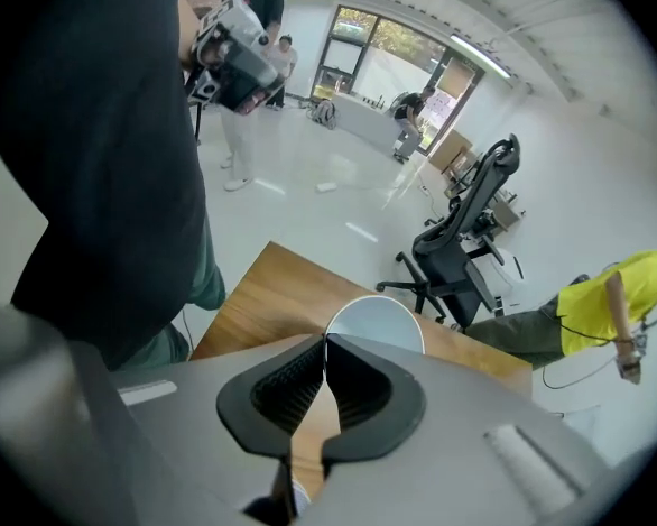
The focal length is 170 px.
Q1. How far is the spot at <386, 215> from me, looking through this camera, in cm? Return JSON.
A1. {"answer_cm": 168.8}

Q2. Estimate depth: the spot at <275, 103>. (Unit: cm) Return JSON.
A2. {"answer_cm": 234.9}

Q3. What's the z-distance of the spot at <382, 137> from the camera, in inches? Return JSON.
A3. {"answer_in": 99.9}

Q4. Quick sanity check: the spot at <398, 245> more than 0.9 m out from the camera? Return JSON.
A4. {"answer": true}

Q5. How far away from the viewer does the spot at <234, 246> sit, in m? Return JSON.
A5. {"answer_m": 1.065}

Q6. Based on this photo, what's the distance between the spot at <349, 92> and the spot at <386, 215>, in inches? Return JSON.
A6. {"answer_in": 126.8}

